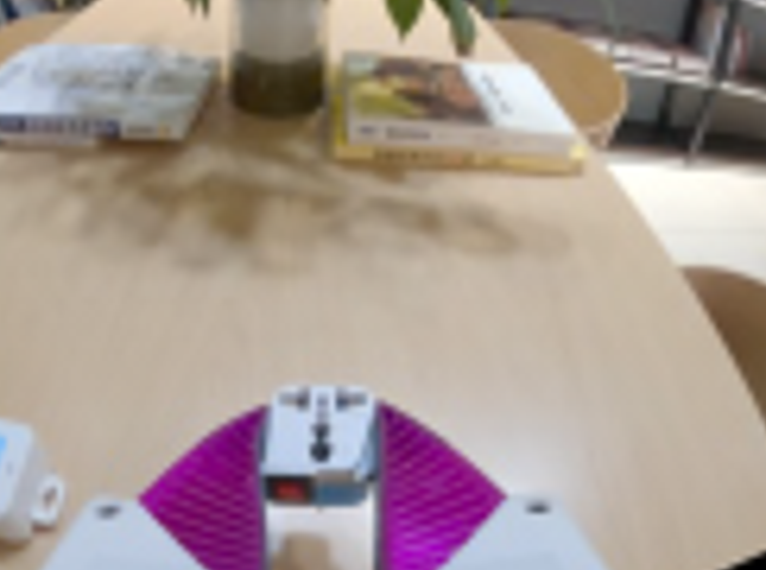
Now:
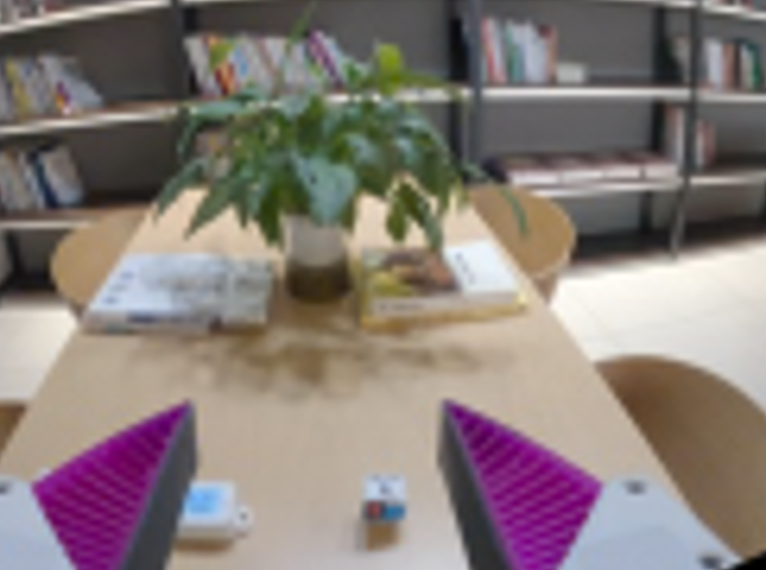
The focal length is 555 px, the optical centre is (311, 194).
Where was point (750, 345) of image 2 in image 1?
[763, 279]
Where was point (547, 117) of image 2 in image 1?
out of view
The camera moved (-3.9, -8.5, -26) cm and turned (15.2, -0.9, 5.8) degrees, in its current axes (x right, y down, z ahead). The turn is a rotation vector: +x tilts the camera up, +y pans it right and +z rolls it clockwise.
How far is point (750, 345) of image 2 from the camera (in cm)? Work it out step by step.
In image 1: (763, 279)
Lens distortion: too large to triangulate
Depth by eye: about 155.2 cm
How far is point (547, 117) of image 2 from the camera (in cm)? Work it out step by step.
In image 1: out of view, so can't triangulate
Depth by eye: about 233.9 cm
